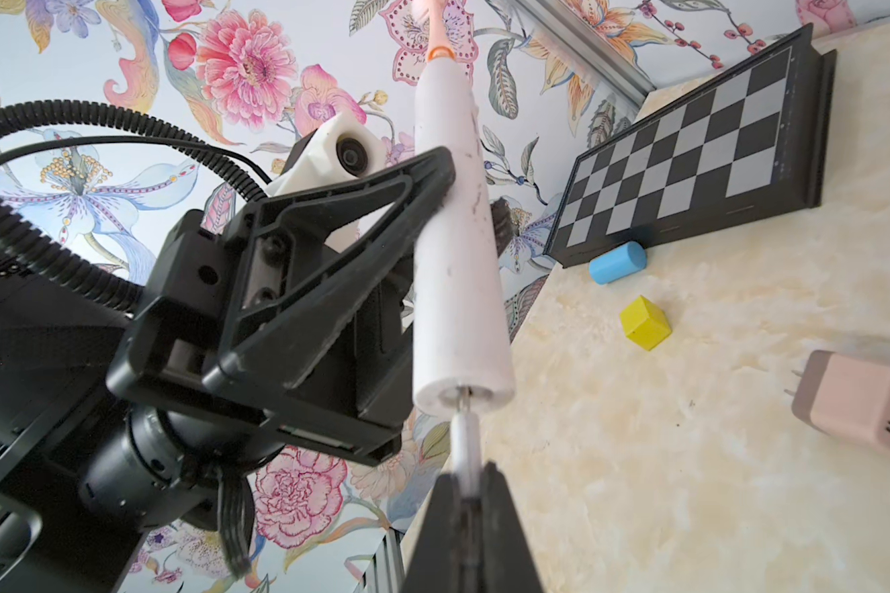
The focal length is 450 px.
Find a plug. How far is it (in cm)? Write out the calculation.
Position in the image: (848, 401)
Endpoints: (845, 439), (869, 362)
Apparent size = sqrt((869 - 845)^2 + (439 - 362)^2) = 81 px
Real size ≈ 4.1 cm
Depth = focal length * real size / apparent size = 450 * 4.1 / 81 = 22.8 cm
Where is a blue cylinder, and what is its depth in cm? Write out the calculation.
Position in the image: (620, 261)
Endpoints: (590, 275), (644, 251)
Apparent size = sqrt((644 - 590)^2 + (275 - 251)^2) = 59 px
Real size ≈ 6.3 cm
Depth = focal length * real size / apparent size = 450 * 6.3 / 59 = 48.1 cm
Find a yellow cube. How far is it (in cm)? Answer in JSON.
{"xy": [647, 328], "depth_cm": 40.1}
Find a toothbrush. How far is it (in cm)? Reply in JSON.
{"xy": [463, 376], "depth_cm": 9.8}
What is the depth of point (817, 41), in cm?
42.6
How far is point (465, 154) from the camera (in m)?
0.138
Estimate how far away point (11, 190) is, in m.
0.532
